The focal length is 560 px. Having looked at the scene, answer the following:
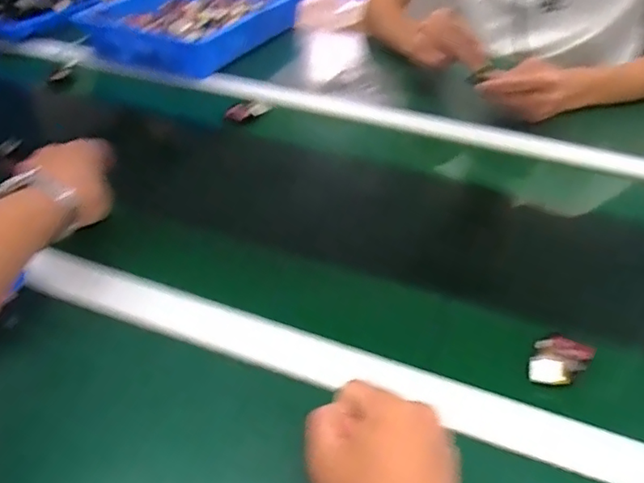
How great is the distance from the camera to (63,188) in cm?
42.7

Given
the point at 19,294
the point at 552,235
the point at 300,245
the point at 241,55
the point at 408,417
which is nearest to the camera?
the point at 408,417

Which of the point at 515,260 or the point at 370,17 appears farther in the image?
the point at 515,260

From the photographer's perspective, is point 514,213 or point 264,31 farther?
point 514,213

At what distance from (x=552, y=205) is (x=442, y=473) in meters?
0.944

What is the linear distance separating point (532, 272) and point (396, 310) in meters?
0.320

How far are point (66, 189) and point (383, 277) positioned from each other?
39.19 inches

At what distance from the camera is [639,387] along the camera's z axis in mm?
812

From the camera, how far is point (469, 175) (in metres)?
1.184

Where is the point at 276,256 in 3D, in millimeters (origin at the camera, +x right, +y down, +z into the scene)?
(-106, 36, 1303)

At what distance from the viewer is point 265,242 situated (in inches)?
50.76

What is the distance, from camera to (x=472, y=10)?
38.57 inches

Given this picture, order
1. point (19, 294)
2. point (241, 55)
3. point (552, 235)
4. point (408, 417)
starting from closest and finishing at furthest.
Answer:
1. point (408, 417)
2. point (19, 294)
3. point (241, 55)
4. point (552, 235)

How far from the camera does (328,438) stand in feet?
1.086

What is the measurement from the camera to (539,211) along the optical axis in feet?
3.831

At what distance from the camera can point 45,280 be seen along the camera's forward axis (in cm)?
47.7

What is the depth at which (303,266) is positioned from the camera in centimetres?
133.3

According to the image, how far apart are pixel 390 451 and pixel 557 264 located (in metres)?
0.996

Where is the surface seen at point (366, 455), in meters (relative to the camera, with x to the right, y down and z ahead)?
(0.025, 0.120, 0.317)

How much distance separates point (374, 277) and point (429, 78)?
0.563 meters

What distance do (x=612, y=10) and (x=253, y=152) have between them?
0.703 meters

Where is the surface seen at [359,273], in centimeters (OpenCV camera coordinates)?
(9.0, 7.6, 135.7)

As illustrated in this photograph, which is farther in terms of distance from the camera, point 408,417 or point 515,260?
point 515,260
